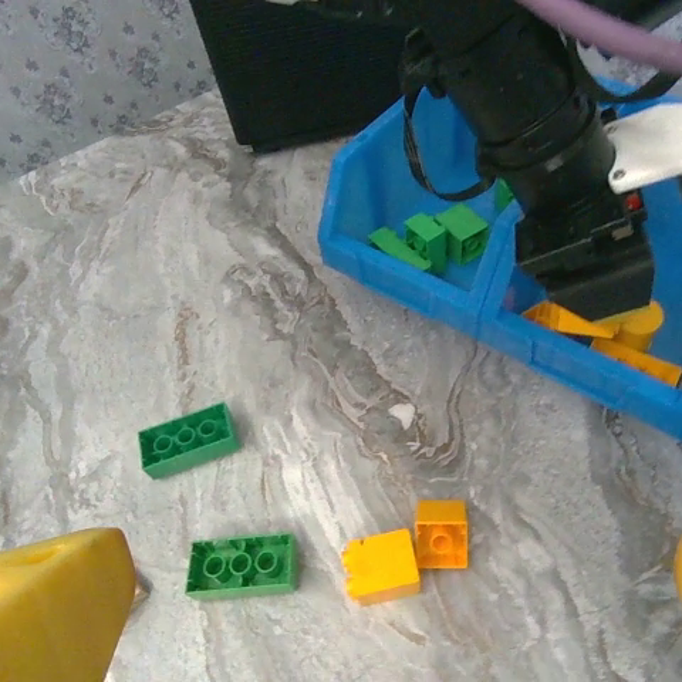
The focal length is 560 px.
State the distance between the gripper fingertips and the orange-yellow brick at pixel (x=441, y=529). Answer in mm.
264 mm.

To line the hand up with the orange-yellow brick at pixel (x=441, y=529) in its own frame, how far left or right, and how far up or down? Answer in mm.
25 mm to the right; 180 mm down.

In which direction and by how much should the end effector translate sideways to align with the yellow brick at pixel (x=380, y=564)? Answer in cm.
1.2 cm to the left.

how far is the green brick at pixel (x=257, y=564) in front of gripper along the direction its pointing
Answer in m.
0.178 m.

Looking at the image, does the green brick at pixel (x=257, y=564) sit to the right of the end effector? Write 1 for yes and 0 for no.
0

